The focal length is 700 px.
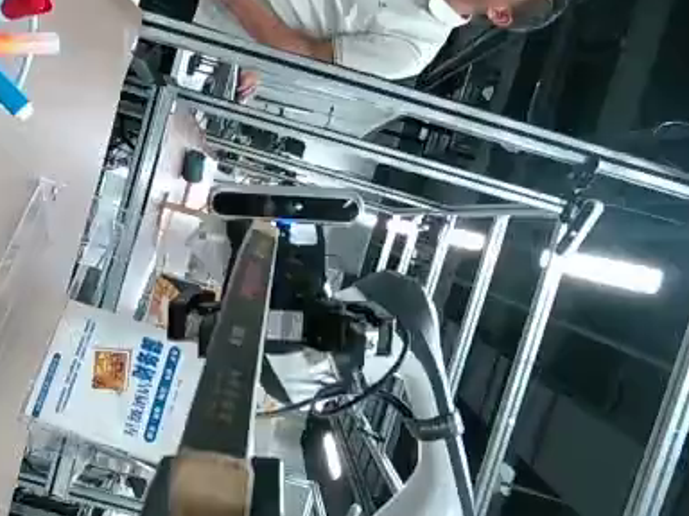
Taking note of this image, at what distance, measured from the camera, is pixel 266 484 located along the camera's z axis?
0.433 ft

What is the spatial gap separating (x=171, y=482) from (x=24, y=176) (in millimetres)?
831

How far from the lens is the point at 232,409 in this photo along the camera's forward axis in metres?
0.13

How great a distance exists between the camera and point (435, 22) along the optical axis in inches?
68.61

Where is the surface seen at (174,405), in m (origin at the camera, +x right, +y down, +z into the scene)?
(-0.224, 0.195, 0.895)

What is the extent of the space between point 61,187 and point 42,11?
642mm

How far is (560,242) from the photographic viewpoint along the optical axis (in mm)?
1386

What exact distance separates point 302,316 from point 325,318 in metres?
0.02

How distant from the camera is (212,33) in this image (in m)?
1.22

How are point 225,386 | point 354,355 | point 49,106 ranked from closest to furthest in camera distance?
point 225,386 → point 354,355 → point 49,106

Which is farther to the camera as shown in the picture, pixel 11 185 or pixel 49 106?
pixel 49 106

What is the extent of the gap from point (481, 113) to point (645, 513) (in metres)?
0.82

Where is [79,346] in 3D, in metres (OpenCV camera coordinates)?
(-0.345, 0.116, 0.871)

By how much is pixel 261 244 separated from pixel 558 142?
3.645 feet

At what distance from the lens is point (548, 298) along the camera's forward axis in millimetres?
2014

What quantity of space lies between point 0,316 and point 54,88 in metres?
0.32

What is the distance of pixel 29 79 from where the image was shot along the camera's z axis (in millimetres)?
768

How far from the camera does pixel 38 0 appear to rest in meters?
0.42

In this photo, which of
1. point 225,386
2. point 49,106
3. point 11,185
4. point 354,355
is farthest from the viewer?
point 49,106

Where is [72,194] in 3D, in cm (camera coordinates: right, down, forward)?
(-44.1, -10.4, 108.7)

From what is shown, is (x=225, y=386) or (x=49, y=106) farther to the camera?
(x=49, y=106)

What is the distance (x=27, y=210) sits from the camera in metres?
0.89
